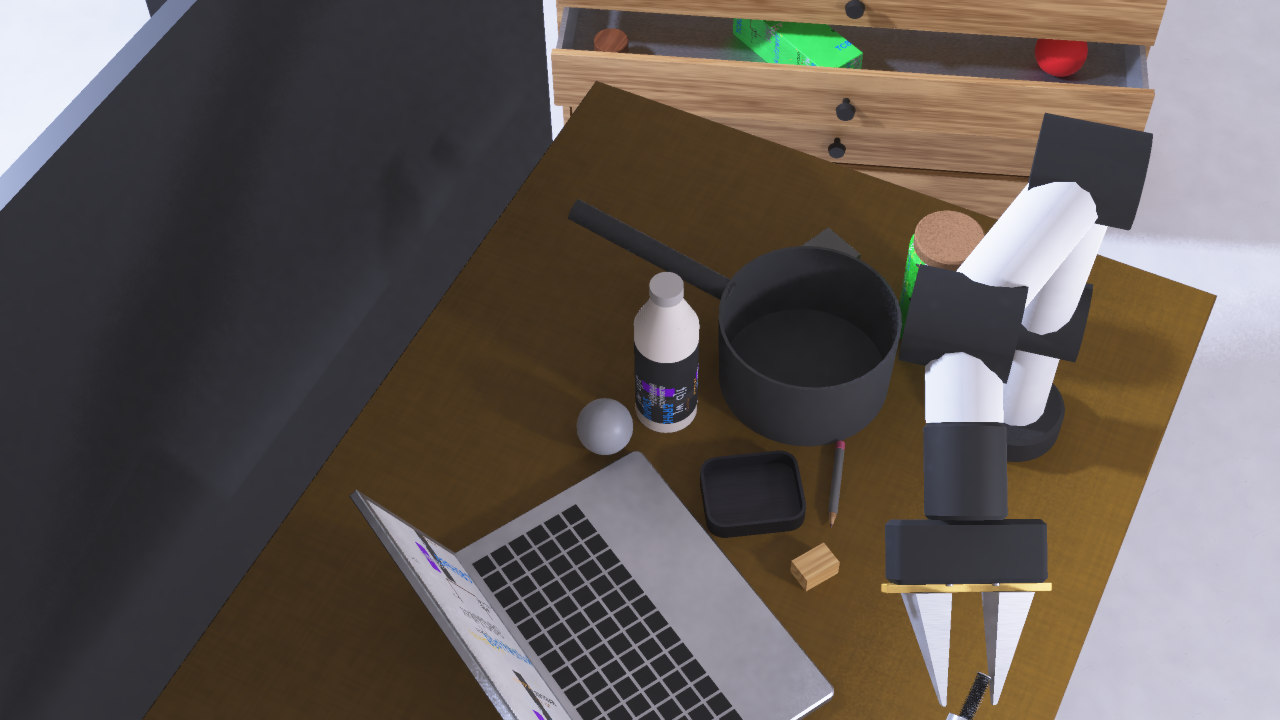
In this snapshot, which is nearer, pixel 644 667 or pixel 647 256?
pixel 644 667

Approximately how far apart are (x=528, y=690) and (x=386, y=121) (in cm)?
57.8

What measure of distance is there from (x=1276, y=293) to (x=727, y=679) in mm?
1608

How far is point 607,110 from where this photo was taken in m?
1.946

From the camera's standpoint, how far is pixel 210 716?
152.2cm

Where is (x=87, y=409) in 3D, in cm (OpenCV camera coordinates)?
(-43.4, 3.9, 139.9)

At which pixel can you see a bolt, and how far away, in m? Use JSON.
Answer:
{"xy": [972, 698], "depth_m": 1.235}

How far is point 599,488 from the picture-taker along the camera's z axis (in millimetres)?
1641

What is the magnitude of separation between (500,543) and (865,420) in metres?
0.364

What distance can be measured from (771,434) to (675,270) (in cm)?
18.0

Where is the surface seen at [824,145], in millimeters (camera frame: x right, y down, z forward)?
(286, -333, 2759)

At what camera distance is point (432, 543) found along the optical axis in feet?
5.068

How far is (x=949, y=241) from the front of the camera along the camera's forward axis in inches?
64.67

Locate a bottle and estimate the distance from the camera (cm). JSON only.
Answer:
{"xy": [666, 357], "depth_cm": 159.5}

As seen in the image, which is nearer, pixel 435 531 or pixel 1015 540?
pixel 1015 540

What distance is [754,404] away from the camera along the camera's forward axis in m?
1.655

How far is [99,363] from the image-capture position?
4.565ft

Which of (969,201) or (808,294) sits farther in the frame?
(969,201)

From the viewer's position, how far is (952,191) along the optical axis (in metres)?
2.811
